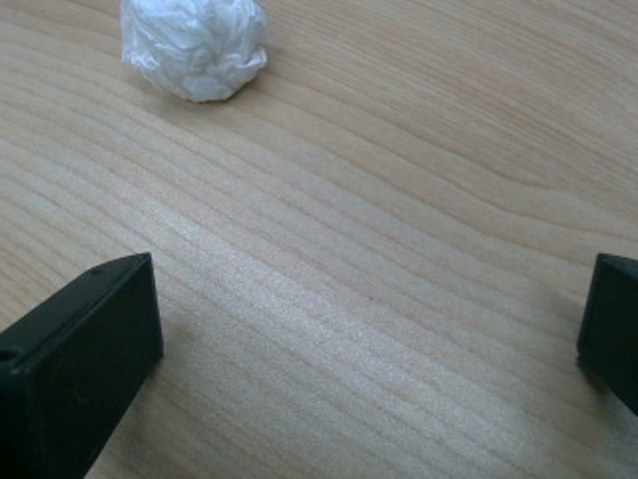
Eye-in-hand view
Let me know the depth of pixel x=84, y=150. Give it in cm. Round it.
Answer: 12 cm, roughly.
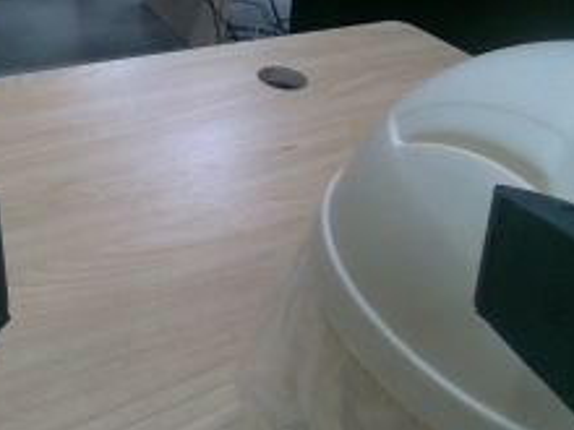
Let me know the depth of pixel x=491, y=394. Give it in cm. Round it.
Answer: 14 cm, roughly.
